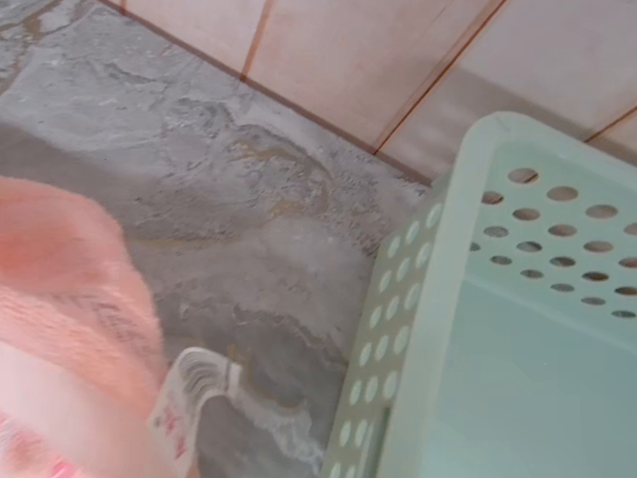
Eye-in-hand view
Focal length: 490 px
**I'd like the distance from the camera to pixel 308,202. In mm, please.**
232 mm

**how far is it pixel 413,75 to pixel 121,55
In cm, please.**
13.1 cm

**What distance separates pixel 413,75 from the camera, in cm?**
22.8 cm

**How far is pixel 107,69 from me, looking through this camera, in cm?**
21.6 cm

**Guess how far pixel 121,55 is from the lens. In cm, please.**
22.1 cm

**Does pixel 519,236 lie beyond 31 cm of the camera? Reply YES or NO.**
NO

